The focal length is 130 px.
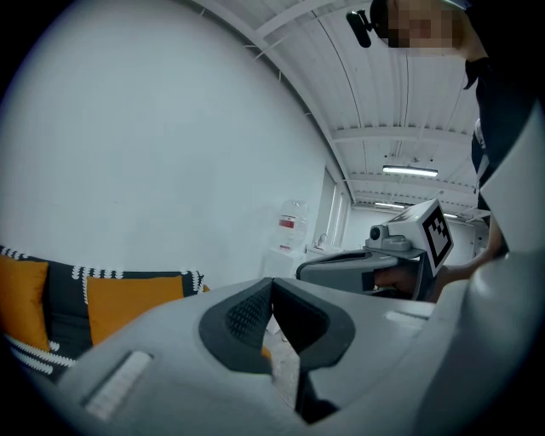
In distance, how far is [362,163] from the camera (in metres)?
2.769

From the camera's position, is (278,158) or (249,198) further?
(278,158)

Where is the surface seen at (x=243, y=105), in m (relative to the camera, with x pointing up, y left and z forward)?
(0.995, 0.246, 0.913)

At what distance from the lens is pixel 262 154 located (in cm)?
116.0

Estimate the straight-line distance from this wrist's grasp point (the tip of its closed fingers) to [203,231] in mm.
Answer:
873

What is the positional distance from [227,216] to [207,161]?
0.435 metres

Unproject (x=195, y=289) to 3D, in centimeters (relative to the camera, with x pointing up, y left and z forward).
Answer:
(-49.4, 51.5, 72.1)

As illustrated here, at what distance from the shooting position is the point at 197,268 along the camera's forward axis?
0.818m

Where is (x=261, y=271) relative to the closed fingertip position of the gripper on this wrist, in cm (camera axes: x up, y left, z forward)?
(-54.4, 12.2, 120.9)

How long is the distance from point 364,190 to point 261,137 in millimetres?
4869

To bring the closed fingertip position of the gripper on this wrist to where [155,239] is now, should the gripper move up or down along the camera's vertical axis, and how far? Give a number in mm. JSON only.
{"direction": "down", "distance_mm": 85}

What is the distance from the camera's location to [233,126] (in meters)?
0.889

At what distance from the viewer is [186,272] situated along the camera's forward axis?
734mm

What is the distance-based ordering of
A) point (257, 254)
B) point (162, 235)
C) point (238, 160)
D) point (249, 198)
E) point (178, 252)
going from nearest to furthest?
point (162, 235)
point (178, 252)
point (238, 160)
point (249, 198)
point (257, 254)

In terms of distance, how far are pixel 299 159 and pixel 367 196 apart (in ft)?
14.385

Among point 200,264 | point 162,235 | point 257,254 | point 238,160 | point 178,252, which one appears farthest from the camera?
point 257,254

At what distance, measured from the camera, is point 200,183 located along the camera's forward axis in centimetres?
77.8

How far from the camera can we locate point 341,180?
11.463 ft

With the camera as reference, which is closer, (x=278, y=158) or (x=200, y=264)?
(x=200, y=264)

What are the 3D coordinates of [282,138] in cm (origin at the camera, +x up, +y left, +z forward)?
(91.1, -12.5, 135.2)

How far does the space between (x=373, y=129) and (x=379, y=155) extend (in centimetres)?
90.5

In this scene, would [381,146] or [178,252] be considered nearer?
[178,252]

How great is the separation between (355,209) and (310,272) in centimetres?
623.1

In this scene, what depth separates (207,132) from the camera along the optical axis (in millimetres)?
747

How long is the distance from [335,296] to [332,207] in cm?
380.5

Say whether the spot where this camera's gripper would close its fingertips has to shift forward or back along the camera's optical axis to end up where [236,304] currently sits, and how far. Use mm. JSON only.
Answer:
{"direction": "back", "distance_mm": 45}

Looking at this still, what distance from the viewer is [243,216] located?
3.562ft
